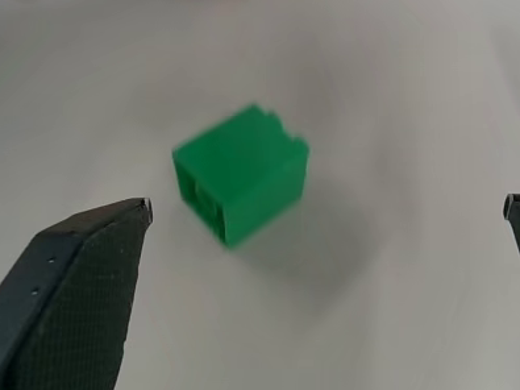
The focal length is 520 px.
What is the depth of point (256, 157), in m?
0.173
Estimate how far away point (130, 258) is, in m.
0.093
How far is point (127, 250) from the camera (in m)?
0.091
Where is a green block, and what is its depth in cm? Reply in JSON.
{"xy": [242, 169], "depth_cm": 17.0}
